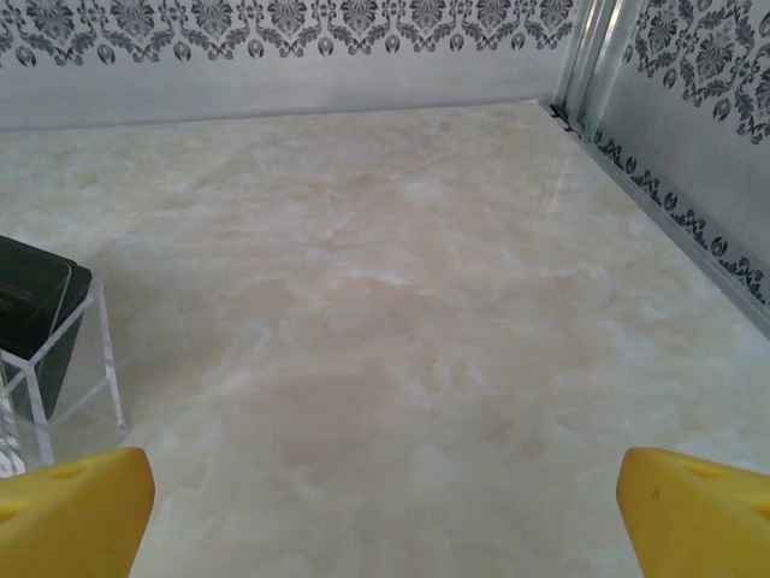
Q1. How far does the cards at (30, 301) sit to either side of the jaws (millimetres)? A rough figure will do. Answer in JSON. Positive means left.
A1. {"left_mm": 121}

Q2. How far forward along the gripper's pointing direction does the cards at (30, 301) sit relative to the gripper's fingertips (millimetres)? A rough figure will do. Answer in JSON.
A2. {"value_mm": 74}

